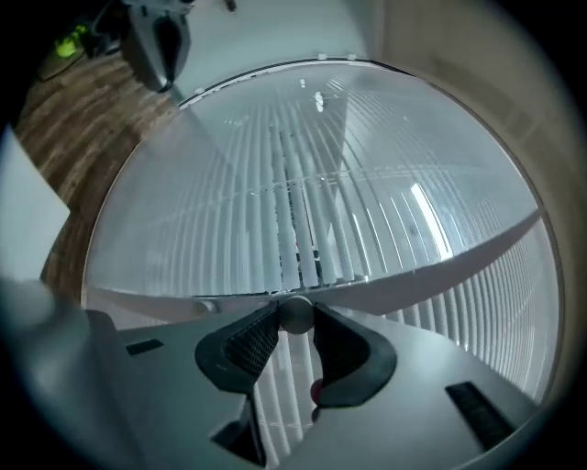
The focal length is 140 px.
Between the spot at pixel (260,273) and the spot at pixel (334,289), the greater distance from the camera belongs to the spot at pixel (260,273).
The camera's distance to the small round knob @ (295,314) comes out to 0.106 meters.
In this image, the depth of the spot at pixel (419,251) is roughly 0.131 meters.
As far as I can tell, the spot at pixel (405,294) is 0.108 meters from the camera.
The image puts the spot at pixel (395,161) at a depth of 0.188 meters.
Relative to the camera, the spot at pixel (226,278) sits at a depth of 0.146 meters.
From the viewpoint of this photo, the spot at pixel (256,254) is 0.155 meters away.
